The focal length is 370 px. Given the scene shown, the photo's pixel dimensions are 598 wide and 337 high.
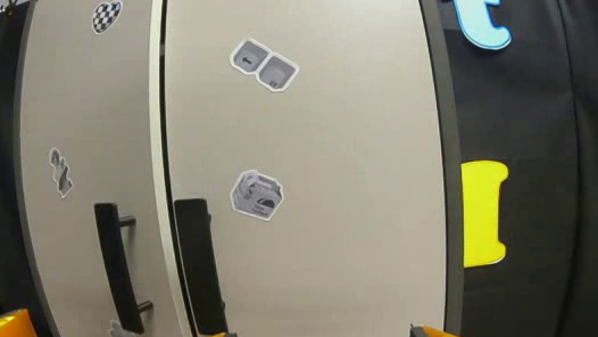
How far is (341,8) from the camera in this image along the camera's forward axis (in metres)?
0.32

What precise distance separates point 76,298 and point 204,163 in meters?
0.26

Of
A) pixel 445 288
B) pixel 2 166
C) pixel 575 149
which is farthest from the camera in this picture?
pixel 575 149

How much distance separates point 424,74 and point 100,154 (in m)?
0.34

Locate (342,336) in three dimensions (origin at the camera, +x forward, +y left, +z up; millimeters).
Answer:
(334, -44, -195)

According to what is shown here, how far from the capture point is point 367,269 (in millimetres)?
328

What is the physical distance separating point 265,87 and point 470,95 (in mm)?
773

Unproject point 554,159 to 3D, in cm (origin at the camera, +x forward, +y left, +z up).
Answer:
(87.7, -74.7, 3.2)

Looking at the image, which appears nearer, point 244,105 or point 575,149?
point 244,105

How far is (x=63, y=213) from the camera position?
0.36 meters

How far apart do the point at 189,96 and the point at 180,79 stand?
0.078ft

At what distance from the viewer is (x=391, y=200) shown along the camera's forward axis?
323mm

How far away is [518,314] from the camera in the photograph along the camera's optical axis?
0.89 metres

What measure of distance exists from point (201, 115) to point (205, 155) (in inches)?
1.74

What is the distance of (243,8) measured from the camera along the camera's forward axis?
335 millimetres

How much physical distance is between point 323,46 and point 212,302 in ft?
0.99

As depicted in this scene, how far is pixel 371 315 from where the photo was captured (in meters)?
0.33

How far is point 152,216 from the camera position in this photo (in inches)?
12.96

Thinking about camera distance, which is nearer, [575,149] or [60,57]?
[60,57]

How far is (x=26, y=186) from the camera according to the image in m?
0.37

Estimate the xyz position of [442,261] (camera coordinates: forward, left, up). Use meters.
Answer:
(0.318, -0.137, -0.101)

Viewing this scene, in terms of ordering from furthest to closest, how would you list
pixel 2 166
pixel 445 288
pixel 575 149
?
pixel 575 149 > pixel 2 166 > pixel 445 288
